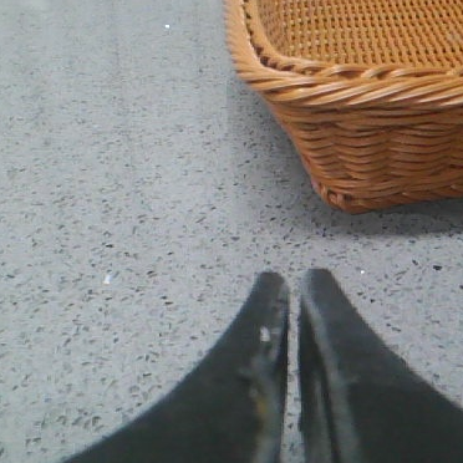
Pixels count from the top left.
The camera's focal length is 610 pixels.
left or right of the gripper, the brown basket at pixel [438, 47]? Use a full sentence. Compared with the jaws, the brown basket at pixel [438, 47] is off to the right.
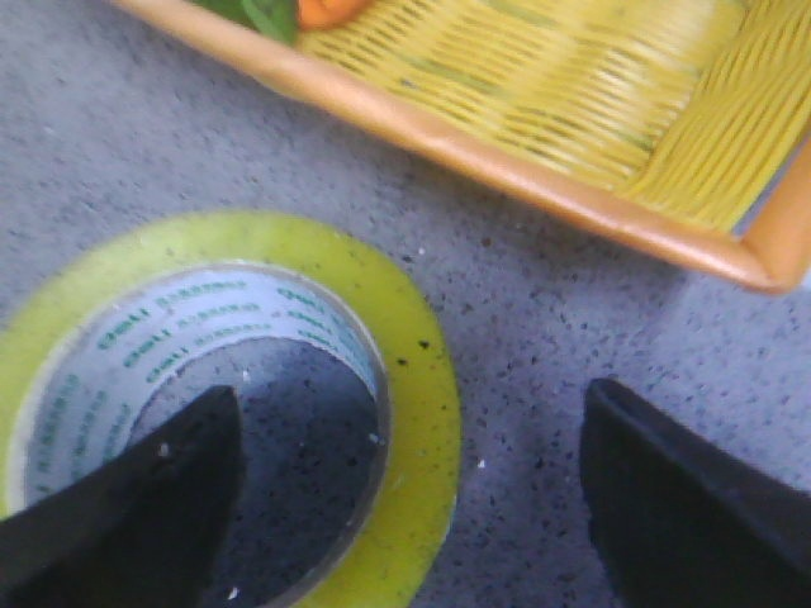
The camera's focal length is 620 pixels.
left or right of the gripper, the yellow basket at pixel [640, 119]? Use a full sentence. Compared with the jaws, the yellow basket at pixel [640, 119] is off to the right.
